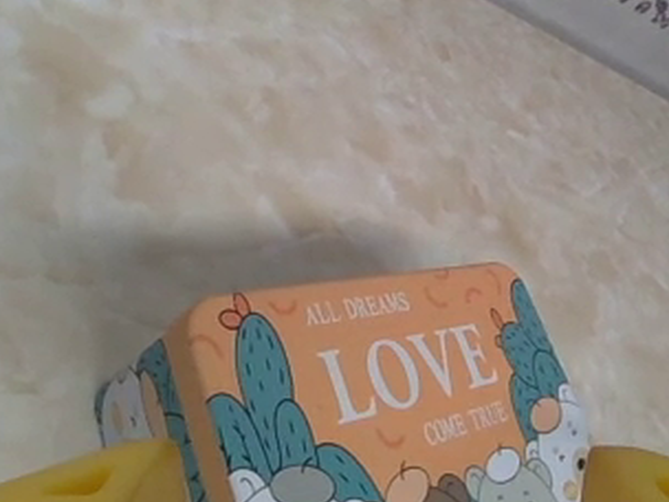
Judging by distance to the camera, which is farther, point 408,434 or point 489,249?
point 489,249

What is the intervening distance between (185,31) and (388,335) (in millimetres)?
204

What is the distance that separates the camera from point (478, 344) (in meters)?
0.345

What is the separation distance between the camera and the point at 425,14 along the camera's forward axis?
22.85 inches

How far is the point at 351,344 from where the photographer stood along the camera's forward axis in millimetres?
303

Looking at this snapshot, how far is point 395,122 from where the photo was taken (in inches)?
19.81

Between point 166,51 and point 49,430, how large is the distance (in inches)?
7.59

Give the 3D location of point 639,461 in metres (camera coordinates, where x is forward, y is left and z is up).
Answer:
(0.086, -0.030, -0.021)

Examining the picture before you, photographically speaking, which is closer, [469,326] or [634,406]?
[469,326]

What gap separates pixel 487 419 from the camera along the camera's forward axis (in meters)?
0.328

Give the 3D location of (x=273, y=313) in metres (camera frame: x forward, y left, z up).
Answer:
(0.289, 0.019, -0.020)

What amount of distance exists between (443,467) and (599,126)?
0.434 m

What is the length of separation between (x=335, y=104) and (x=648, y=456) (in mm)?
405

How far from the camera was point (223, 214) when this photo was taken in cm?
39.3

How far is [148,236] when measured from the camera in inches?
14.30

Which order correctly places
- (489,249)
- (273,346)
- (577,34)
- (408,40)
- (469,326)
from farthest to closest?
(577,34) → (408,40) → (489,249) → (469,326) → (273,346)

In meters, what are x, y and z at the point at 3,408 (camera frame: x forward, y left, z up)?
(0.298, 0.110, -0.052)

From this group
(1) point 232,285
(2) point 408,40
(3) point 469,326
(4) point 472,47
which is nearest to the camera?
(3) point 469,326

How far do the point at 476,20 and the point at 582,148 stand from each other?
123mm

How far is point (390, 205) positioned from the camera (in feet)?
1.534

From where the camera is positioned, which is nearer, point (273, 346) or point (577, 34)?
point (273, 346)

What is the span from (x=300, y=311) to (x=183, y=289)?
8.3 cm

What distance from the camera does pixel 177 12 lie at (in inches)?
17.02
